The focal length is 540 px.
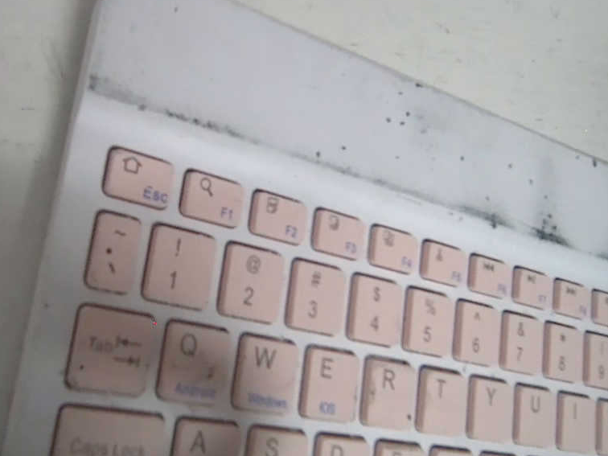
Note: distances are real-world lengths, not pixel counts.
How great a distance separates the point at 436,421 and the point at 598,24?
14.2 cm

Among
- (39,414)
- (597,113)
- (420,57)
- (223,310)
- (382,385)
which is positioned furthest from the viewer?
(597,113)

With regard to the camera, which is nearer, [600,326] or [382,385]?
[382,385]

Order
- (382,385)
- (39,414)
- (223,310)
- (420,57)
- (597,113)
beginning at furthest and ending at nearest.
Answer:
(597,113) > (420,57) > (382,385) > (223,310) > (39,414)

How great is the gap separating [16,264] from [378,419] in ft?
0.27

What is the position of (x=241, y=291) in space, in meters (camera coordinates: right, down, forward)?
(-0.013, 0.012, 0.110)

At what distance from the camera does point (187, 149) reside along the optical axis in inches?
4.16

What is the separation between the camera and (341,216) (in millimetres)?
126

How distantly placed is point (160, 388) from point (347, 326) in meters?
0.04

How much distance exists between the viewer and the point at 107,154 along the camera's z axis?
0.10 meters

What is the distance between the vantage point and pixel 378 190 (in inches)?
5.24

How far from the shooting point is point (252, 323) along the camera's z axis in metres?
0.11

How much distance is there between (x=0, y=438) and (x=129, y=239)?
0.138 feet

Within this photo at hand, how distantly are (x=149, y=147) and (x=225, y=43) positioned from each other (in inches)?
1.11

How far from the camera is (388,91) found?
139 mm

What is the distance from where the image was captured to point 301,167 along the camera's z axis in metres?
0.12

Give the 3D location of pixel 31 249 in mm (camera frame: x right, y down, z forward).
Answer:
(-53, 4, 96)

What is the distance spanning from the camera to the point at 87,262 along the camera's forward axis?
0.303 feet

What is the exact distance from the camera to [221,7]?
113 millimetres

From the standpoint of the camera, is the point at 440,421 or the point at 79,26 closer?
the point at 79,26

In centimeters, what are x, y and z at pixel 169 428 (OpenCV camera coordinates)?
(-2.6, 3.5, 10.0)

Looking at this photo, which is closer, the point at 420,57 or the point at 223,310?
the point at 223,310

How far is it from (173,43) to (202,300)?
0.05 m
